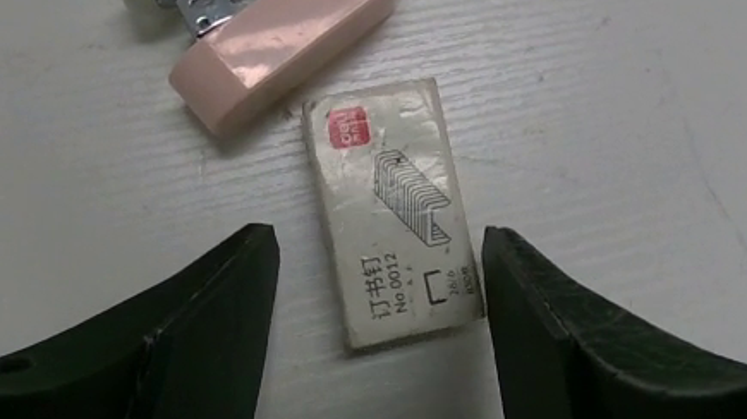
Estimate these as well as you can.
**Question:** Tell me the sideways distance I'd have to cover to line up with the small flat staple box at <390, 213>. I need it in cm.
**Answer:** My estimate is 0.3 centimetres right.

